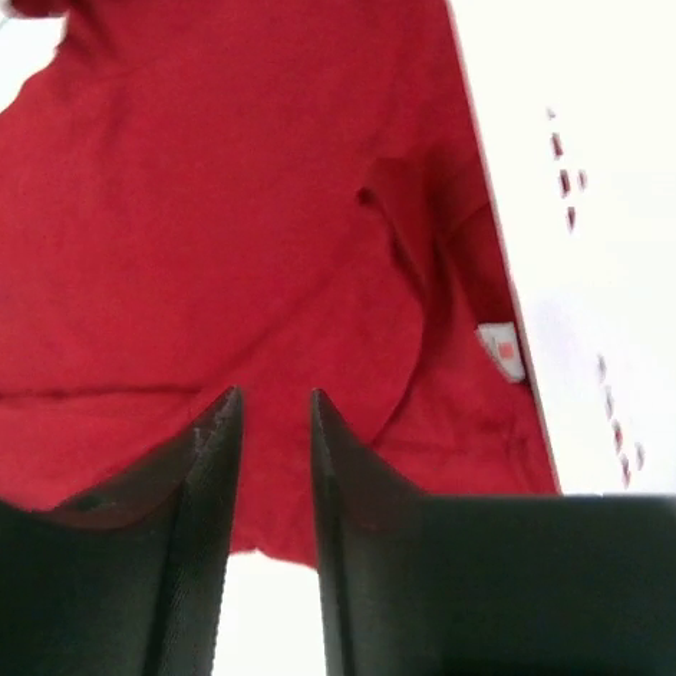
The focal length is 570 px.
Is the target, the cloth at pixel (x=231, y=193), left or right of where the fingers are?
That's left.
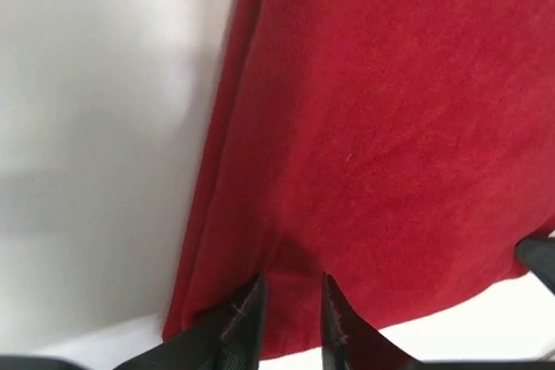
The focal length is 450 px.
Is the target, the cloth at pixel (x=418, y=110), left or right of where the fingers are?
That's right.
